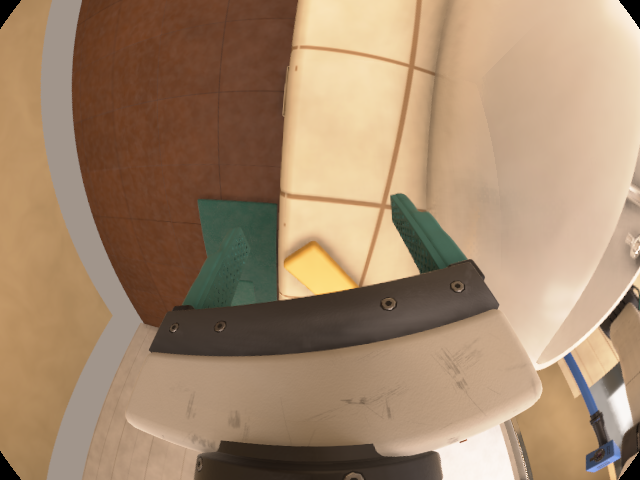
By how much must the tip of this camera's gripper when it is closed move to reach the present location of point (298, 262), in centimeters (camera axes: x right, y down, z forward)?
(-1.7, 3.2, 5.6)

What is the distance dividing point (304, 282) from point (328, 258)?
35 millimetres

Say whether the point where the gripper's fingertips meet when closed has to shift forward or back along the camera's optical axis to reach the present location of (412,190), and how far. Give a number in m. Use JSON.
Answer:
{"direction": "forward", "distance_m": 0.033}

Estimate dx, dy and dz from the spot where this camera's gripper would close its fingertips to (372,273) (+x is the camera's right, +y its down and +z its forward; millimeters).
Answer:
(58, 46, 84)

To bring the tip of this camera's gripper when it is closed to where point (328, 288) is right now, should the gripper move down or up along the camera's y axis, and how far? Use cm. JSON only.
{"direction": "down", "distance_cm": 6.0}

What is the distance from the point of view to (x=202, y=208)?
1.135 metres

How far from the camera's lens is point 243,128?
943 millimetres

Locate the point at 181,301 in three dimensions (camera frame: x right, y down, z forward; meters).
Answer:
(-1.123, 0.499, 1.597)

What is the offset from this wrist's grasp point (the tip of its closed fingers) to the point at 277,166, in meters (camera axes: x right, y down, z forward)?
(-0.200, -0.340, 0.902)

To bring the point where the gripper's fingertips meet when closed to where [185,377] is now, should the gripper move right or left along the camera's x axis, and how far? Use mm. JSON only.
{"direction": "left", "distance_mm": 34}

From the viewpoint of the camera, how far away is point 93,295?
5.035 ft

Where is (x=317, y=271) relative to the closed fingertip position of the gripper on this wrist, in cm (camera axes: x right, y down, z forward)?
(0.0, 4.1, 6.2)

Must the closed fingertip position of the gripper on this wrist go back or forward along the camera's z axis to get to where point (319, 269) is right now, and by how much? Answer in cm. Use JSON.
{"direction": "forward", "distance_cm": 6.1}

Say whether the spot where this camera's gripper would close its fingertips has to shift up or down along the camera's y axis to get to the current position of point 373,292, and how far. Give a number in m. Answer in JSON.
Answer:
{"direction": "down", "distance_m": 0.026}

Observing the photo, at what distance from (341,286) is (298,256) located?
5.5 cm

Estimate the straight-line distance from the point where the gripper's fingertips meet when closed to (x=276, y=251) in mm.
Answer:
1181

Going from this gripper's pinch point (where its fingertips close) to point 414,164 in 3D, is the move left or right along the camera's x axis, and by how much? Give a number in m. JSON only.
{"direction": "right", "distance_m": 0.081}

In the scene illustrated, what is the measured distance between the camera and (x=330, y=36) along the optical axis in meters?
0.118

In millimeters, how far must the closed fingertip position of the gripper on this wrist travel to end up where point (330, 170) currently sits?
51
